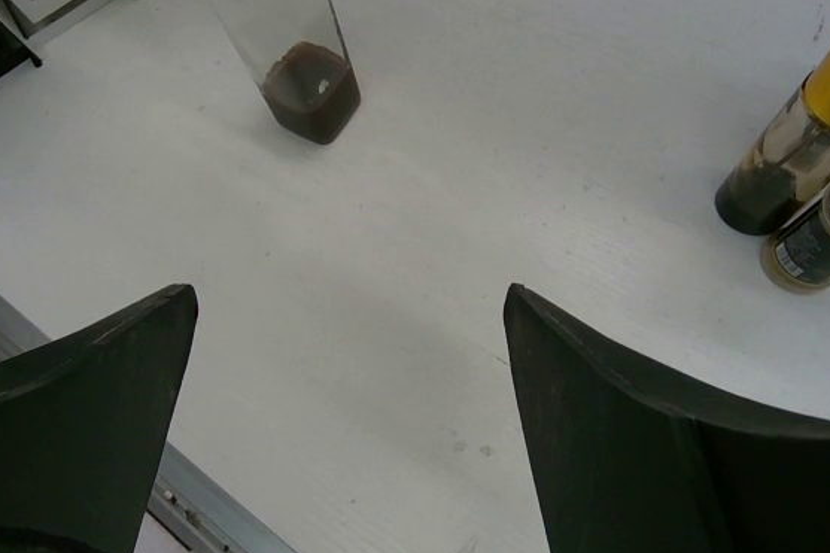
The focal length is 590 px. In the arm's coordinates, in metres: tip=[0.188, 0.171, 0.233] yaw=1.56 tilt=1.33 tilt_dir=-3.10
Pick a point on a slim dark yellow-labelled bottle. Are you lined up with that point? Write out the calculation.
Slim dark yellow-labelled bottle: pixel (800, 149)
Going straight down, the gripper lands at: (429, 417)
Offset right in the picture ≈ 0.191 m
Offset up in the picture ≈ 0.109 m
Picture right, in the arm's axes = (cos(yaw), sin(yaw)) = (cos(1.56), sin(1.56)) = (0.011, 1.000)
Picture up, in the arm's axes = (-sin(yaw), cos(yaw)) = (-1.000, 0.011)
Move = offset right · picture right + offset up · picture up = 0.191 · (0.011, 1.000) + 0.109 · (-1.000, 0.011) = (-0.107, 0.192) m
Target = tip + move = (0.188, 0.171) + (-0.107, 0.192) = (0.081, 0.363) m
Distance to move = √((-0.107)² + 0.192²) = 0.220 m
Lined up (within 0.02 m)? 0.220 ≥ 0.02, so no
